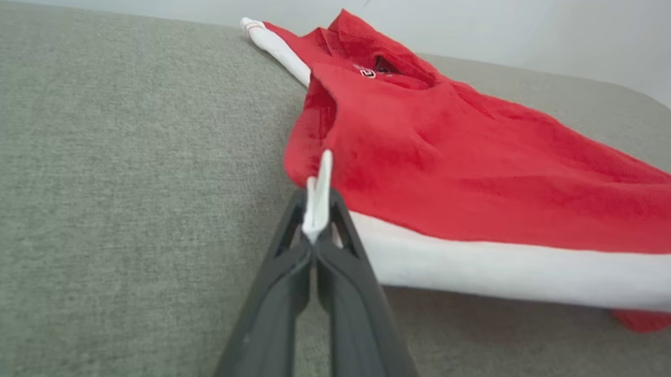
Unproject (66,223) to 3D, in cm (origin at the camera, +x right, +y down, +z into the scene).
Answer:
(-9.1, 1.2, 12.0)

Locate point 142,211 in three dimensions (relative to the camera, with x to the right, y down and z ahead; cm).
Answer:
(-7.0, 0.8, 13.3)

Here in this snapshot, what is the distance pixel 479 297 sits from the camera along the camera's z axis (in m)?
0.16

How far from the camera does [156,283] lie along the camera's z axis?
0.382ft

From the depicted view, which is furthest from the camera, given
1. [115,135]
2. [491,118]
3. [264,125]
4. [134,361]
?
[491,118]

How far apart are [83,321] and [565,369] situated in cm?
17.0

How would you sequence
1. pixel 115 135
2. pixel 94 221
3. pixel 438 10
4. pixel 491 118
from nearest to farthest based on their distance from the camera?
pixel 94 221 → pixel 115 135 → pixel 491 118 → pixel 438 10

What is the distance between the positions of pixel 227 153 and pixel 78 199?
0.06 meters

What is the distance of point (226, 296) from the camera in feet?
0.40

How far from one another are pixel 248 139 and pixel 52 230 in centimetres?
9.0

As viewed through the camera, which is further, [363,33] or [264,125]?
[363,33]

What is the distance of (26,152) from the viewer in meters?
0.13

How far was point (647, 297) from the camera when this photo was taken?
129 mm

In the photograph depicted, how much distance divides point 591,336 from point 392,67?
20.3 centimetres

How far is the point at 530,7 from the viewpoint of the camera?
1.858ft

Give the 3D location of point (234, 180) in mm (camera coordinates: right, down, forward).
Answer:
(-43, -3, 157)

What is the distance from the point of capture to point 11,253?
0.350 ft

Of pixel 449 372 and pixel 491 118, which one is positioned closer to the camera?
pixel 449 372

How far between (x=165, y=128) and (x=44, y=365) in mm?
107

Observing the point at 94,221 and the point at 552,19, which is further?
the point at 552,19

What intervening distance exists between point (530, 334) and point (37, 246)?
0.18m

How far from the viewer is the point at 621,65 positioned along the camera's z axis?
0.69 meters

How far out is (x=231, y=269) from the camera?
12.8cm
